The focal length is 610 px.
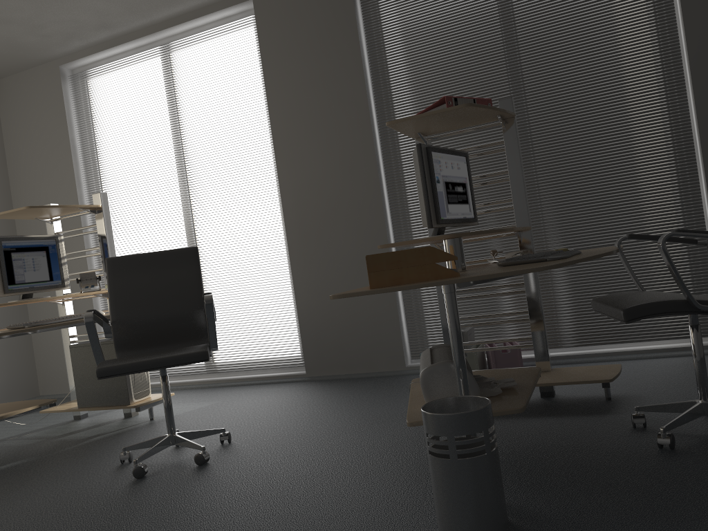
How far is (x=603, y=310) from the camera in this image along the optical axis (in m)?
2.41

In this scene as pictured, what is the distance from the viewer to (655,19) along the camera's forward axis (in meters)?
3.71

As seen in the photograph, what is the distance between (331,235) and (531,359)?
1.65 meters

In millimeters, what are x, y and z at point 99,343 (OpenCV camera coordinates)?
(-1183, 361, 2848)

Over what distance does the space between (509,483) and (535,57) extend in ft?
9.48

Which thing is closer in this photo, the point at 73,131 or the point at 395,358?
the point at 395,358

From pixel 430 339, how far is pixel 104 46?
368cm

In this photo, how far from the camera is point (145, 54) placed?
5.16 m

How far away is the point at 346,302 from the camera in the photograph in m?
4.50

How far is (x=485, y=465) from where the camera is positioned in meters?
1.73

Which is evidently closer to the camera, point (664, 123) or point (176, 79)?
point (664, 123)

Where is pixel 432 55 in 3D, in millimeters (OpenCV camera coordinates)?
(541, -1448, 4230)

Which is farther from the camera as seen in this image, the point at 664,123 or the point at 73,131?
the point at 73,131

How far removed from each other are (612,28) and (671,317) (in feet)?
5.98

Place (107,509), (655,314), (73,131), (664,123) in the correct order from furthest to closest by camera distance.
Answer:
1. (73,131)
2. (664,123)
3. (107,509)
4. (655,314)

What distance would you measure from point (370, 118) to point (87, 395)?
106 inches

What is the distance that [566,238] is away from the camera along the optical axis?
3.97m

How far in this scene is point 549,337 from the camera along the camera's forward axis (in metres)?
4.05

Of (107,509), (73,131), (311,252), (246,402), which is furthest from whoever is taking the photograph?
(73,131)

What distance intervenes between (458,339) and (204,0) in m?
3.81

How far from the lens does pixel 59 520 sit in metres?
2.38

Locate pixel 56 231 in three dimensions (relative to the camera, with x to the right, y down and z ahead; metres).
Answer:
(-2.14, -0.24, 4.41)

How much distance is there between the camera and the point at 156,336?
3205 mm
